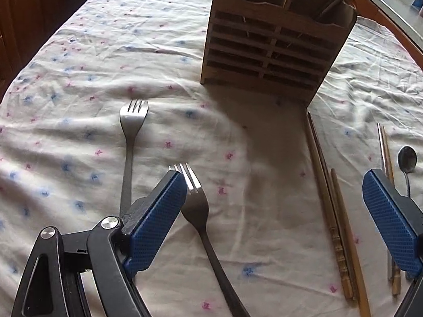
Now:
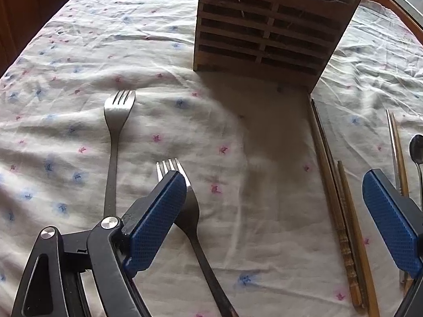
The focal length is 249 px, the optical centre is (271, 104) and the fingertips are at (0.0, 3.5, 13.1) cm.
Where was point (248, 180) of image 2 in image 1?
[251, 183]
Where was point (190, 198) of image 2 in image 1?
[199, 198]
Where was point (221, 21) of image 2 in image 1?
[229, 40]
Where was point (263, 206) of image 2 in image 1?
[265, 206]
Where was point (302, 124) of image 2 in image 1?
[299, 135]
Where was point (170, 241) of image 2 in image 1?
[181, 236]
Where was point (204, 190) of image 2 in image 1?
[212, 192]
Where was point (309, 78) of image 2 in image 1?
[306, 93]
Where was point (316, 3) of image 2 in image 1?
[315, 26]
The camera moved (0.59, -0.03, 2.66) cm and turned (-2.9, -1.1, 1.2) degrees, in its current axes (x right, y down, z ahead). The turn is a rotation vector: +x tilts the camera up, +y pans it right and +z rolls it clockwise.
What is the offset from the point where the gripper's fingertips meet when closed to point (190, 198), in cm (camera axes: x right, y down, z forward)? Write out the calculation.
Match in image 1: (199, 198)
Lens distortion: too large to triangulate
Depth by eye ≈ 15.7 cm
Right of the camera ≈ -5.7 cm
Down from the camera ≈ 6.5 cm
Offset = (right, down, depth) − fingertips = (-5.7, 6.5, 15.7) − (0.0, 3.5, 13.1) = (-5.7, 3.0, 2.6) cm
Between the fingers? no
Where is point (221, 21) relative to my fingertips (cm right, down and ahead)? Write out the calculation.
Match in image 1: (229, 40)
Lens distortion: small
Corrected for the turn = (229, 40) rotated by (2.9, 1.1, -1.2) degrees = (232, 27)
Shift in x = 232 − 221 = 11 px
Pixels from centre = 232 − 271 = -39 px
Depth = (focal length × move right − pixels from centre × move ahead) / shift = (249 × 0.59 − (-39) × 2.66) / 11 = (146.91 − (-103.74)) / 11 = 250.65 / 11 = 22.8 cm
Right of the camera ≈ -4.8 cm
Down from the camera ≈ -8.0 cm
Offset = (right, down, depth) − fingertips = (-4.8, -8.0, 22.8) − (0.0, 3.5, 13.1) = (-4.8, -11.5, 9.7) cm
Between the fingers? no
